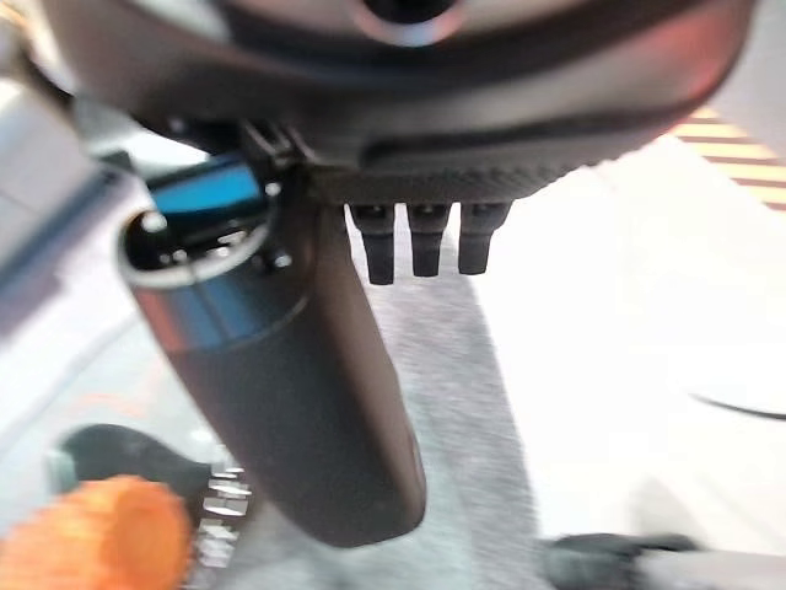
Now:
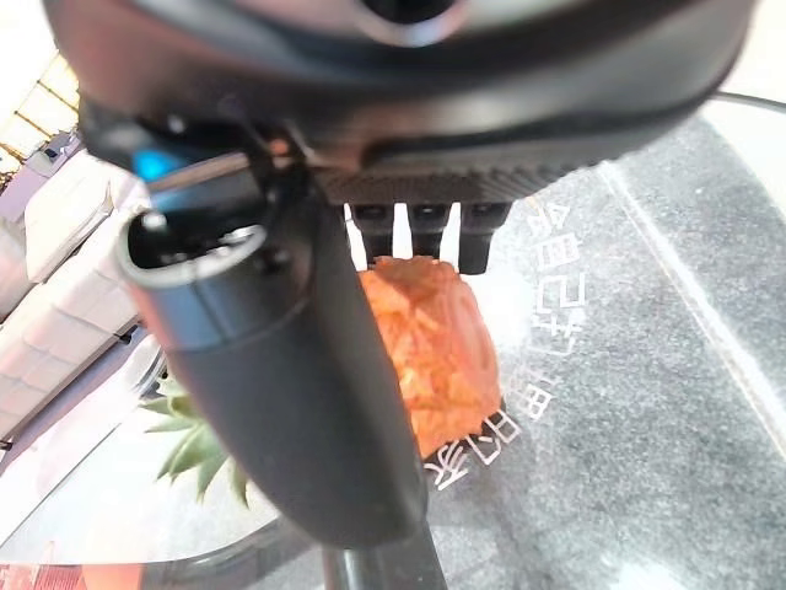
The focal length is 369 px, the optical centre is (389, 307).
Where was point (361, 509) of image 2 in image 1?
on the gripper
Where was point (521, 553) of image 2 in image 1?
out of view
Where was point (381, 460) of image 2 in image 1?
on the gripper
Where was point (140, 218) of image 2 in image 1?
on the gripper
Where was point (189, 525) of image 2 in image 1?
out of view
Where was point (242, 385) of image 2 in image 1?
on the gripper
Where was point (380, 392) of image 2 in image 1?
on the gripper
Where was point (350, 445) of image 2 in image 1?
on the gripper
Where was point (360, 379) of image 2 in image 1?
on the gripper
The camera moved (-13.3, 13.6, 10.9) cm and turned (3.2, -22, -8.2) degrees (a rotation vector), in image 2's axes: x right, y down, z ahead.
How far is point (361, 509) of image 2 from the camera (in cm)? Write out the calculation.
In image 1: it moves with the camera, so can't triangulate
Depth by eye ≈ 7.1 cm
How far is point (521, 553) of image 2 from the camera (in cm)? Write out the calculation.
In image 1: out of view, so can't triangulate
Depth by eye ≈ 13.7 cm
